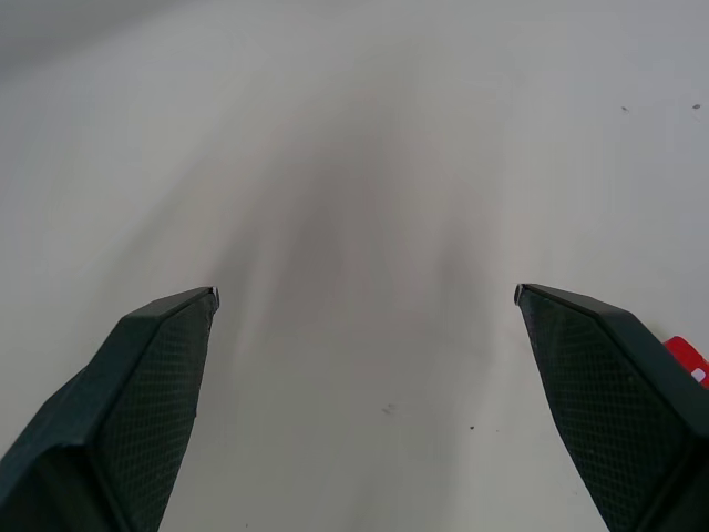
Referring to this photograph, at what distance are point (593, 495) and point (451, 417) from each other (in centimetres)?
6.7

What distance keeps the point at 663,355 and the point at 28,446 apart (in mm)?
88

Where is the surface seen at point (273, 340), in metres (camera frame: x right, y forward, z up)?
(-0.025, 0.146, -0.025)

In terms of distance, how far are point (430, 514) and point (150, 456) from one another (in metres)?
0.083

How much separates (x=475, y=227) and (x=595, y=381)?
0.122 meters

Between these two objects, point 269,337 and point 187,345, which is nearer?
point 187,345

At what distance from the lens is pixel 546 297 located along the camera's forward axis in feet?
0.291

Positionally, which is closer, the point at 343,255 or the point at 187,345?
the point at 187,345

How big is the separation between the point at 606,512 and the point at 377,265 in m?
0.114

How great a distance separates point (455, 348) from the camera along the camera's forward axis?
15.1 centimetres

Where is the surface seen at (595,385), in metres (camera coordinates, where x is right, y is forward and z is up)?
(0.041, 0.071, -0.020)

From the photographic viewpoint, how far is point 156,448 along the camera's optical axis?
0.068 metres

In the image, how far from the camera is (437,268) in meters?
0.172

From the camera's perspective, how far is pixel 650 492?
6.0 cm

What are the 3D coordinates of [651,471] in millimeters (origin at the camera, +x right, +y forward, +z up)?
(42, 60, -28)

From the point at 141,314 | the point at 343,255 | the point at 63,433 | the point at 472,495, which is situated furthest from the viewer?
the point at 343,255

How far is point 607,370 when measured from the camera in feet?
0.222

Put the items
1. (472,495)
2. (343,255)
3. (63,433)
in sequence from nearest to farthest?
(63,433) → (472,495) → (343,255)

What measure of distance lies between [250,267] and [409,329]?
6.3 cm

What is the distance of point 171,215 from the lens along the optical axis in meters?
0.178

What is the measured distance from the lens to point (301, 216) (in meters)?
0.179

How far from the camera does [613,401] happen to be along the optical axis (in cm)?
6.6

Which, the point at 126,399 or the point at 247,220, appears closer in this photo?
the point at 126,399
